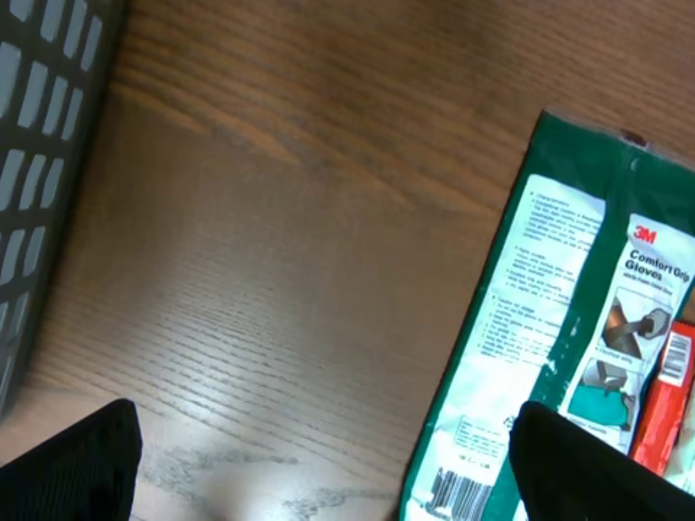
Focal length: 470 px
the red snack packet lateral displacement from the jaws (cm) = 23 to the right
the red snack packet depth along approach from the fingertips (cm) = 17
